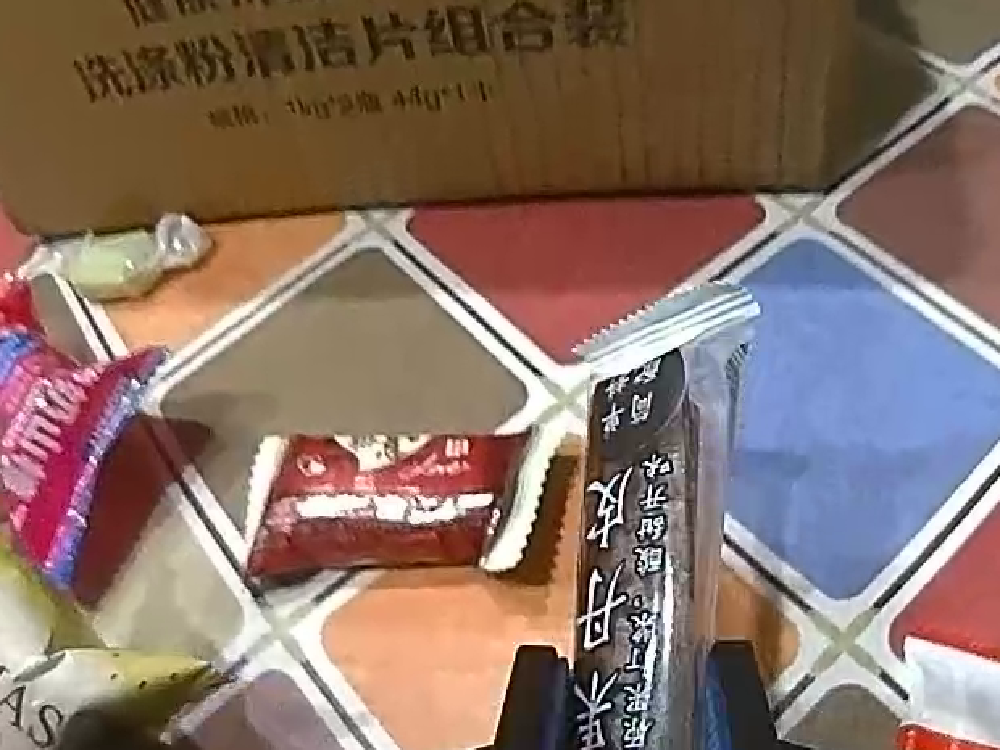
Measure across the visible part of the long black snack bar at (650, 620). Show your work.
Physical size ≈ 1.6 cm
Opposite edges: (577, 613), (713, 627)
Apparent size = sqrt((713 - 577)^2 + (627 - 613)^2) = 137 px
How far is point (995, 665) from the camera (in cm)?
16.4
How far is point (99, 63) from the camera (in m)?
0.201
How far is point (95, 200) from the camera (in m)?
0.238
